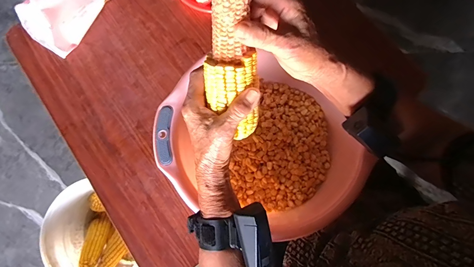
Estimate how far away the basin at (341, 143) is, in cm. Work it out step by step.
Endpoints: (174, 86), (339, 216)
Physical span ≈ 32.9 cm
Span in pixels = √((339 - 174)² + (216 - 86)²) = 210 px
Focal length ≈ 290 px
Depth = focal length · physical span / span in pixels = 290 · 32.9 / 210 = 45.4 cm
